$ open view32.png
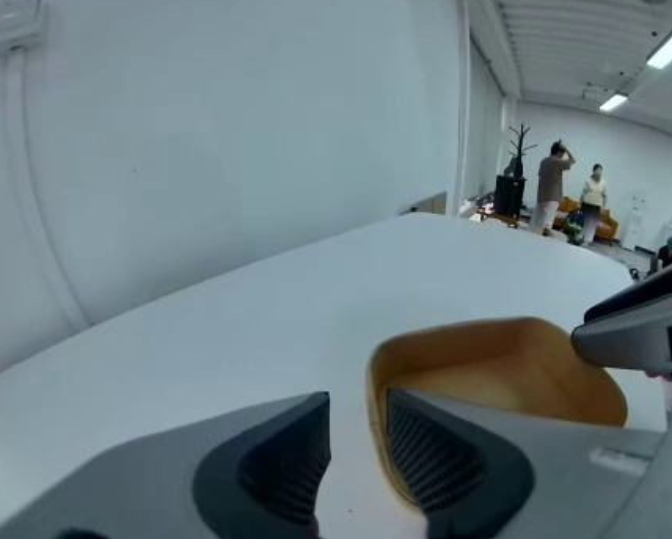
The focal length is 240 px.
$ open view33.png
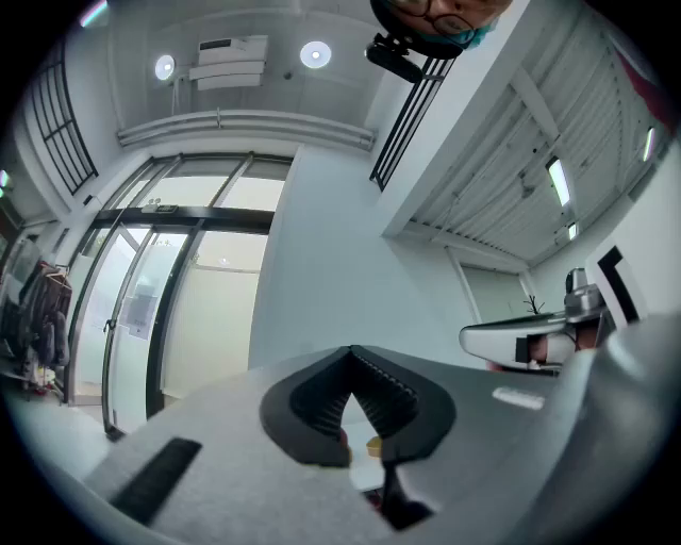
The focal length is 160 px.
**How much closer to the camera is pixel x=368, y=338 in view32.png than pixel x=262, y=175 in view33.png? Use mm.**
2120 mm

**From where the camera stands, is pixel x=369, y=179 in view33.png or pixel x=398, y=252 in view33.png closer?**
pixel x=398, y=252 in view33.png

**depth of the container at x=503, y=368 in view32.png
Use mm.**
159 mm

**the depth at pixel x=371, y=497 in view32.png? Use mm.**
117 mm

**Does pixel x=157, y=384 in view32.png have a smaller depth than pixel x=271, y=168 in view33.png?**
yes

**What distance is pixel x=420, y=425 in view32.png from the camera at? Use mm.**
77 mm

